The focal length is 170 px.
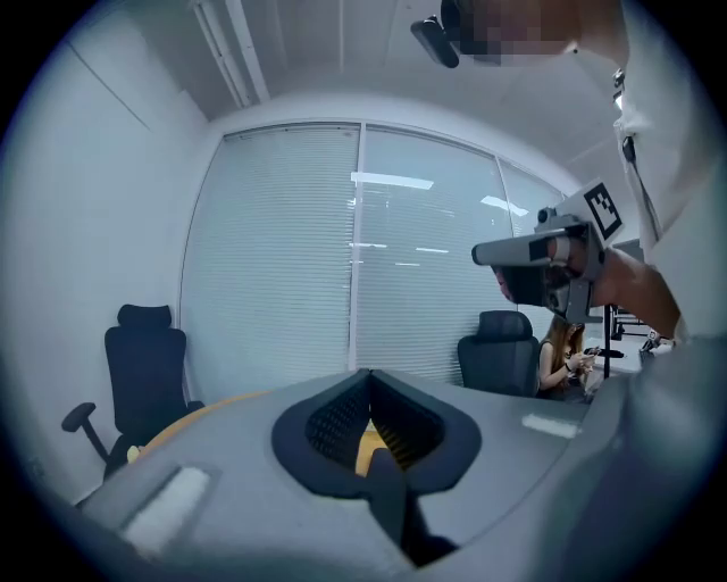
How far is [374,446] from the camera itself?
0.429m

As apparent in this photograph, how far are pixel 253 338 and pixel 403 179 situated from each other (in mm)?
1261

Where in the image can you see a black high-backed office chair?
(147, 366)

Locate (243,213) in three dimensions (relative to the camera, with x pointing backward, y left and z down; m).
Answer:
(-0.838, 0.718, -0.442)

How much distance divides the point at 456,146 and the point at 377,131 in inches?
23.78

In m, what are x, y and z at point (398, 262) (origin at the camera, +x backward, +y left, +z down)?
(-0.900, -0.174, -0.140)

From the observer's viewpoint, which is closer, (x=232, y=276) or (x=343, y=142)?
(x=232, y=276)

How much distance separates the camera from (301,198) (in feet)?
2.868

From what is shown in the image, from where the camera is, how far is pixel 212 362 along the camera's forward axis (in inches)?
30.46

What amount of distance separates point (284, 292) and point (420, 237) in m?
0.800

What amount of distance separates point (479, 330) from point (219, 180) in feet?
6.132

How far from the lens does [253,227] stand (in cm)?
84.1

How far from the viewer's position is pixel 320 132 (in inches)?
35.82

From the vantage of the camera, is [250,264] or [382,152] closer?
[250,264]

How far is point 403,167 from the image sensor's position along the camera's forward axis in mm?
935

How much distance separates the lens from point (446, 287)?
918mm

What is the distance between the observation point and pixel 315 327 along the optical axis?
0.845 m
